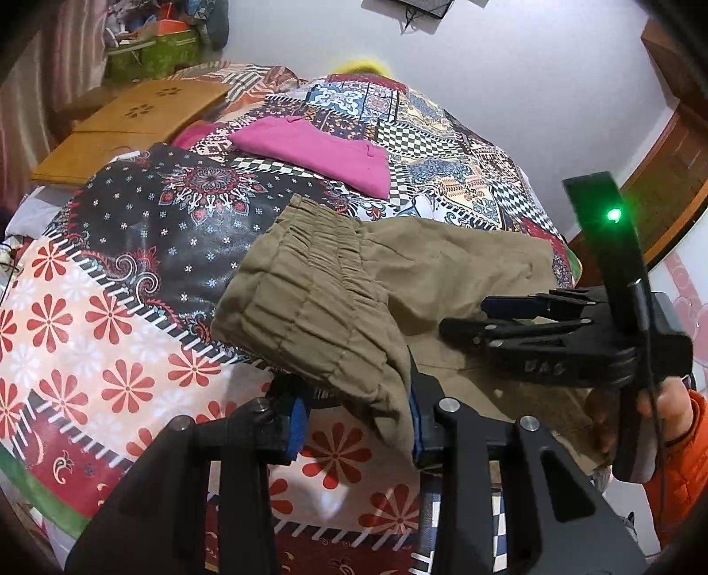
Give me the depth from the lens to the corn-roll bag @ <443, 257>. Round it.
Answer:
This image doesn't seem to have a corn-roll bag in it.
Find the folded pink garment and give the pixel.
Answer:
<319, 155>
